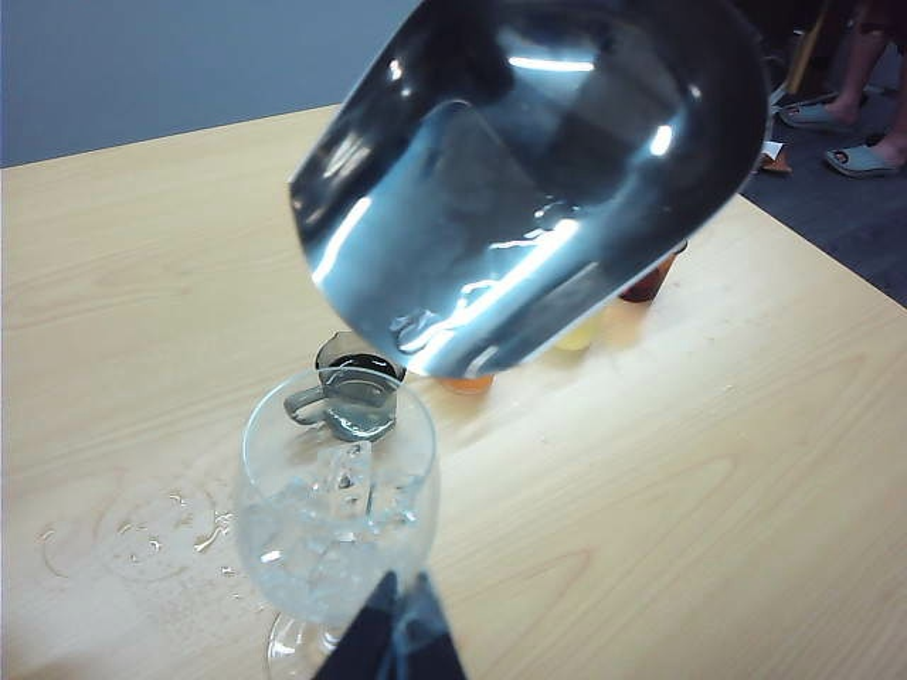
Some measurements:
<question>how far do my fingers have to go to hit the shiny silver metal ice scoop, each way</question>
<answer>2.9cm to the right, 3.0cm up and 16.1cm forward</answer>
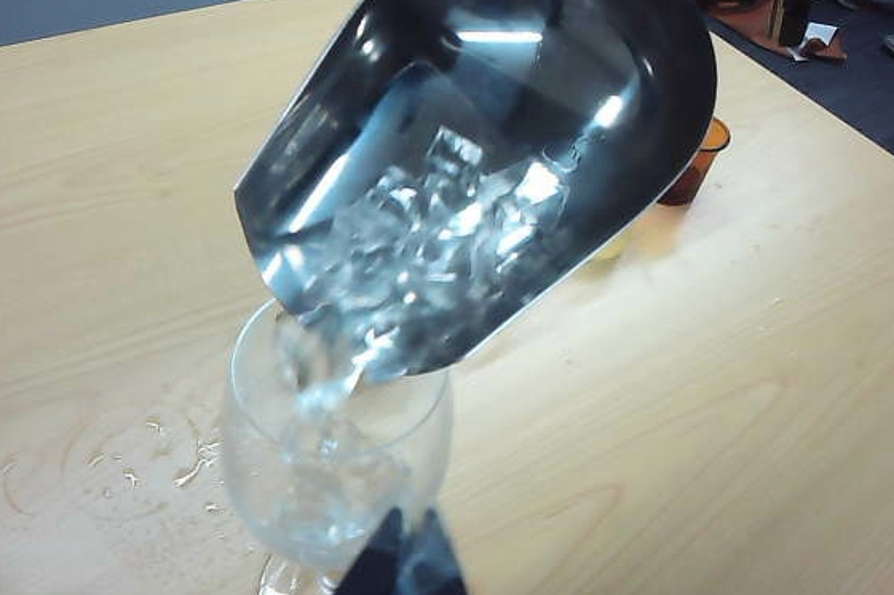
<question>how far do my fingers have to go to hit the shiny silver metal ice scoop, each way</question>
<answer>2.7cm to the right, 2.1cm up and 19.5cm forward</answer>
